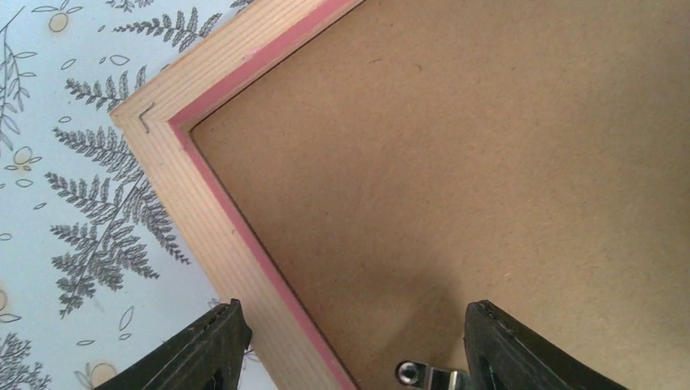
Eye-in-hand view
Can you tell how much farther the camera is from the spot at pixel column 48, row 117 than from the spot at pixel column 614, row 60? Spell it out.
Three centimetres
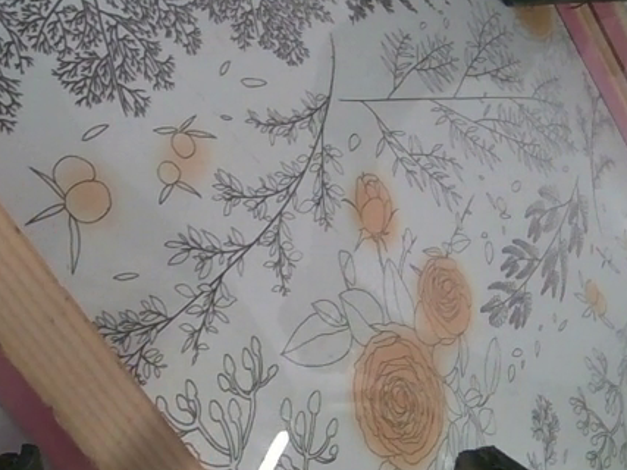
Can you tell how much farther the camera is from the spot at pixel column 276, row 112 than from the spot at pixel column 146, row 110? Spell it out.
Three centimetres
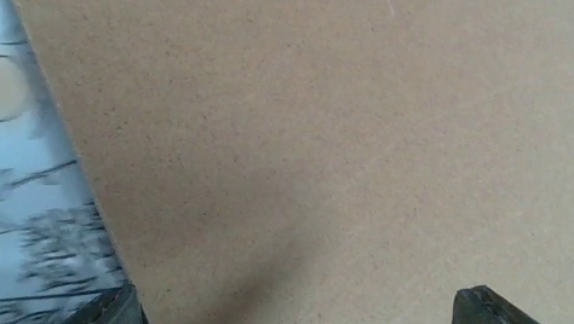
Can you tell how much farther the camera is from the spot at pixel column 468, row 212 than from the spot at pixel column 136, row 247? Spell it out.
Five centimetres
